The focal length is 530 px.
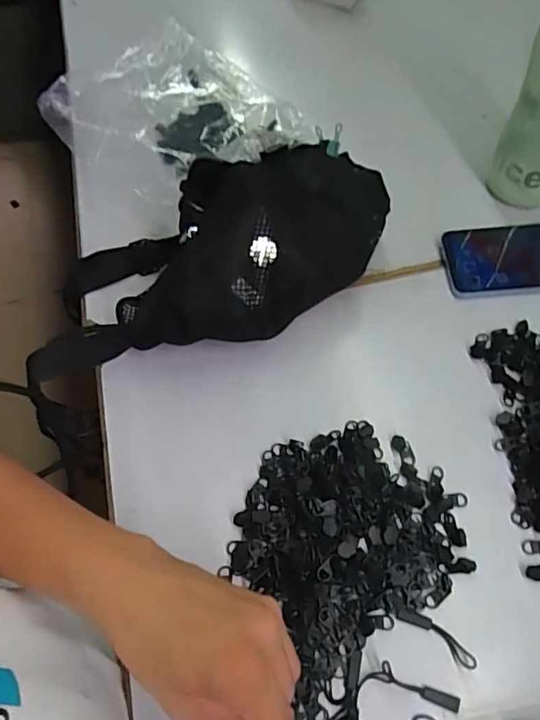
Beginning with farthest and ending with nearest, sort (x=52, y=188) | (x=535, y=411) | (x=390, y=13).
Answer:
1. (x=52, y=188)
2. (x=390, y=13)
3. (x=535, y=411)

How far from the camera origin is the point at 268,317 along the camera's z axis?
423 millimetres

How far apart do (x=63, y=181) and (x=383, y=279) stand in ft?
4.749

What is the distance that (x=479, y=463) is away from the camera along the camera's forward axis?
39.6 centimetres

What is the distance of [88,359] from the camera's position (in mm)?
431

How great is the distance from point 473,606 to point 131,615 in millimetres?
232

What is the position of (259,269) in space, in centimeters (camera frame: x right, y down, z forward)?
(-0.7, -6.8, 41.4)

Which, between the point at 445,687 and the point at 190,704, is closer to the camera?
the point at 190,704

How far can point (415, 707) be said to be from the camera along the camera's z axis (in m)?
0.315

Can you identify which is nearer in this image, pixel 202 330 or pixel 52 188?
pixel 202 330

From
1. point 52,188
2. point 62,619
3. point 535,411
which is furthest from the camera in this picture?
point 52,188

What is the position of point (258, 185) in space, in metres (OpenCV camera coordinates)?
(-0.008, -0.139, 0.441)

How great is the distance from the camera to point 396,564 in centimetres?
35.4

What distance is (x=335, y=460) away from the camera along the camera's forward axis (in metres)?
0.399

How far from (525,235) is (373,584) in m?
0.353

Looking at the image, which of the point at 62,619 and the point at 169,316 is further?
the point at 169,316

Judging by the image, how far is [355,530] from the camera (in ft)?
1.199

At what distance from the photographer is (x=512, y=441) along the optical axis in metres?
0.399

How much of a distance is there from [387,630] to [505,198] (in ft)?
1.392

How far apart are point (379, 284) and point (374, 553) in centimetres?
24.8

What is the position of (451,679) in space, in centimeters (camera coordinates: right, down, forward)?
(11.9, 20.9, 32.0)

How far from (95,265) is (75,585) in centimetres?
31.9

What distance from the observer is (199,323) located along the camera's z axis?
42.2 centimetres
